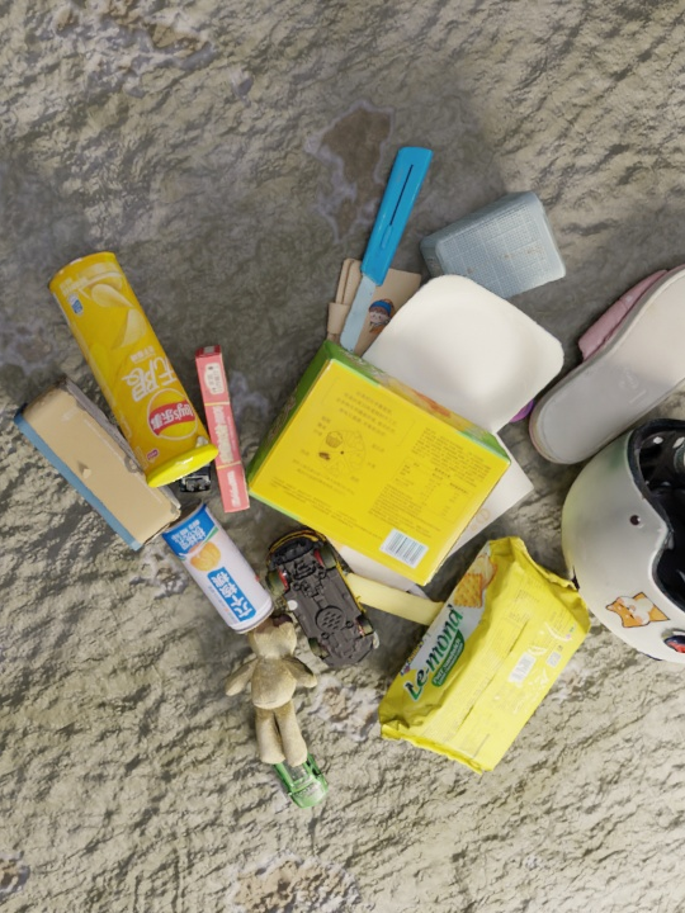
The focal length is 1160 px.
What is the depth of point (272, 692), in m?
1.16
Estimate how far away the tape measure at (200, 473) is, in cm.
113.0
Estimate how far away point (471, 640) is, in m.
1.19
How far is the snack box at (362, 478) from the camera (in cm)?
112.7
